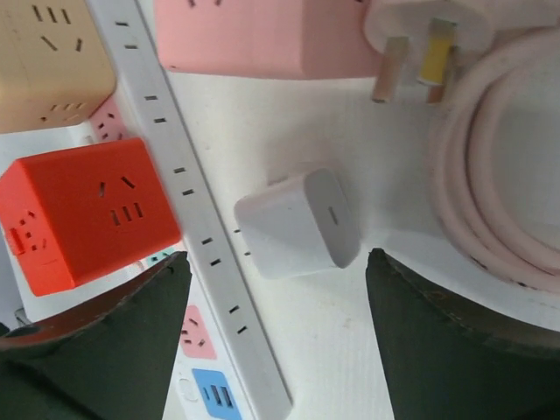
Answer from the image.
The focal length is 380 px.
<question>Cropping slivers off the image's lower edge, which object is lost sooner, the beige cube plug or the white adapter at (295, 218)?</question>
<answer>The white adapter.</answer>
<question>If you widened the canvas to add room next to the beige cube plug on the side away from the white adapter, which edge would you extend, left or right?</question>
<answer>Left.</answer>
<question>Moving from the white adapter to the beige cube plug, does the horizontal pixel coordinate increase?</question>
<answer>No.</answer>
